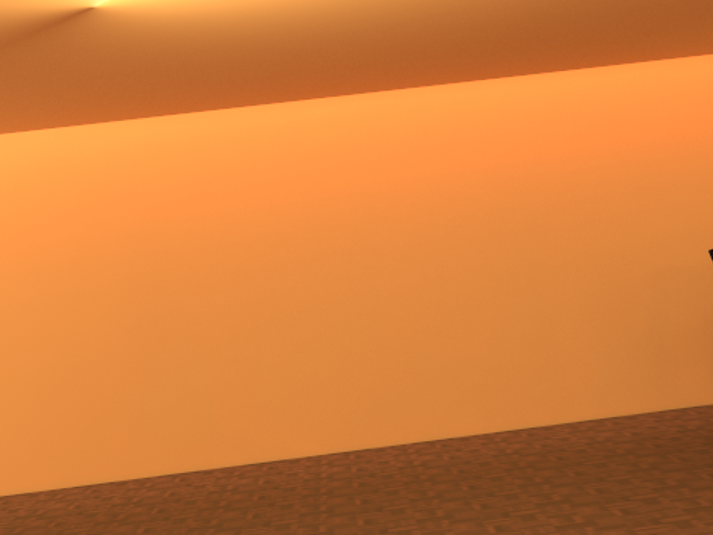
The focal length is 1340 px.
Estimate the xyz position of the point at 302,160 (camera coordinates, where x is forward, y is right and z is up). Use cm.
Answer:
(671, -27, 53)

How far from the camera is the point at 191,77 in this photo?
5.23m

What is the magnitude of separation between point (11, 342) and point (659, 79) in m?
3.50

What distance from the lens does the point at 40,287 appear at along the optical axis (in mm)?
6683

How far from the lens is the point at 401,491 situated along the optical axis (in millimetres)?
5326

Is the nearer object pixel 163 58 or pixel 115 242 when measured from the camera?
pixel 163 58

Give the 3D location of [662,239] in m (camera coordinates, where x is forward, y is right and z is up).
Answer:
(6.75, 1.55, 0.14)

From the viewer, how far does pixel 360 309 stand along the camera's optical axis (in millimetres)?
6716

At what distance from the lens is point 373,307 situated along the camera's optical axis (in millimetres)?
6715

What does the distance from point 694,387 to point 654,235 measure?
2.62 feet

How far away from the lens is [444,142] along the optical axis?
673cm

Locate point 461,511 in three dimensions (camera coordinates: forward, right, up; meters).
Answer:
(4.76, 0.37, -0.86)

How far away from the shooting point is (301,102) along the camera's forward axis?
22.0 ft

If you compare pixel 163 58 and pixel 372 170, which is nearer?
pixel 163 58

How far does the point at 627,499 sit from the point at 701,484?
301mm

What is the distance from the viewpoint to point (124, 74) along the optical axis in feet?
16.4

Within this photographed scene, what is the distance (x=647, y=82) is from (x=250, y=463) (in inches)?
109

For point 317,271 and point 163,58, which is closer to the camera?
point 163,58

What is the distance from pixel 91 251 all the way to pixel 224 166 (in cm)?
78

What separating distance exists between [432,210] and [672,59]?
145 cm

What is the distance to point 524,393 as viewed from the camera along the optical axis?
6729mm
